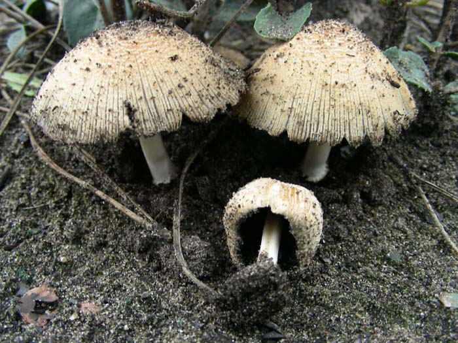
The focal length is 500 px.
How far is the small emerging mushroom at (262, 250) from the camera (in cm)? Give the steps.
Edges: (266, 177), (266, 318)
Real size ≈ 3.7 cm
Size in pixels = 318 - 177 = 141 px
Distance = focal length * real size / size in pixels = 500 * 3.7 / 141 = 13.1 cm
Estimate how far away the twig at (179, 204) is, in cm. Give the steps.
Edges: (224, 119), (213, 294)
Real size ≈ 6.1 cm
Size in pixels = sqrt((224 - 213)^2 + (294 - 119)^2) = 175 px
Distance = focal length * real size / size in pixels = 500 * 6.1 / 175 = 17.4 cm
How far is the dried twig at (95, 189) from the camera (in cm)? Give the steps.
Edges: (22, 124), (170, 238)
Real size ≈ 6.9 cm
Size in pixels = sqrt((170 - 22)^2 + (238 - 124)^2) = 187 px
Distance = focal length * real size / size in pixels = 500 * 6.9 / 187 = 18.4 cm
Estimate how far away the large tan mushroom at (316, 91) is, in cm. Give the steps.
Edges: (276, 44), (377, 145)
Real size ≈ 5.0 cm
Size in pixels = sqrt((377 - 276)^2 + (145 - 44)^2) = 143 px
Distance = focal length * real size / size in pixels = 500 * 5.0 / 143 = 17.5 cm
